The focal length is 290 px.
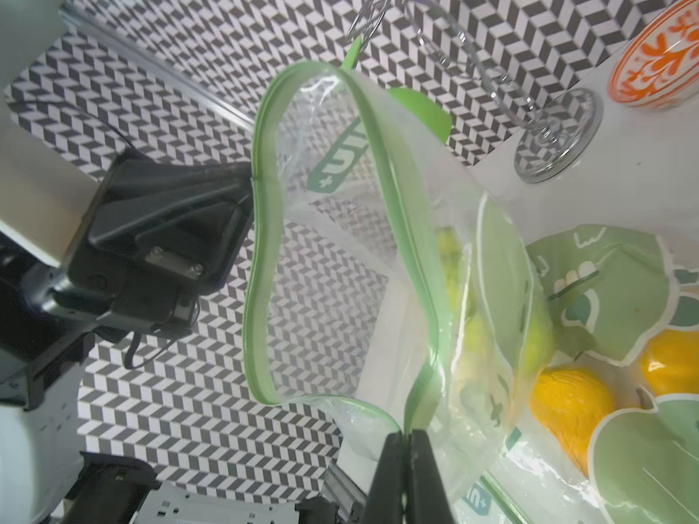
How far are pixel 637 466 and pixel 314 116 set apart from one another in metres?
0.267

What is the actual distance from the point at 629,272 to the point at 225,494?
2.741 feet

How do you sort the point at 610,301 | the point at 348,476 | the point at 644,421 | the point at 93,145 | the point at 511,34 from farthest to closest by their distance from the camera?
the point at 93,145 → the point at 348,476 → the point at 511,34 → the point at 610,301 → the point at 644,421

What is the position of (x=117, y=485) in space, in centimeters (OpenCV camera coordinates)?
(-26.7, 24.4, 37.1)

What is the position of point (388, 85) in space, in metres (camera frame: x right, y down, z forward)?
(0.082, -0.330, 0.594)

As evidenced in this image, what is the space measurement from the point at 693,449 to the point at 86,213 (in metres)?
0.359

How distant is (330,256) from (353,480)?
490 millimetres

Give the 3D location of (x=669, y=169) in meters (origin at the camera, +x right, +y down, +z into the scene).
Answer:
(0.313, -0.086, 0.252)

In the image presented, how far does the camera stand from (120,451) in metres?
0.632

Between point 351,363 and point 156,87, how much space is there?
770 mm

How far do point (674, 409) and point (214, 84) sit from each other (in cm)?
93.4

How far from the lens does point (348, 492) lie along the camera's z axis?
550 millimetres

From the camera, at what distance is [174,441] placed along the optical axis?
660 millimetres

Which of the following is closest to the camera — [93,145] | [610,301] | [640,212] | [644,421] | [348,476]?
[644,421]

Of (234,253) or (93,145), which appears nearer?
(234,253)

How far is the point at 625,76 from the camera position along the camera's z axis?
12.16 inches

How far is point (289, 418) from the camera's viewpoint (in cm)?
74.8

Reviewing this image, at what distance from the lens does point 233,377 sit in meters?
0.713

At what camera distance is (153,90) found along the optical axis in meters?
0.745

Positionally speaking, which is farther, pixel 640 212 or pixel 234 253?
pixel 640 212

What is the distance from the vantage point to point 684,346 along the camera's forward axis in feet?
0.562

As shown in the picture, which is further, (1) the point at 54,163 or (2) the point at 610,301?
(2) the point at 610,301

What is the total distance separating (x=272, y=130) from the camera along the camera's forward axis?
139 millimetres
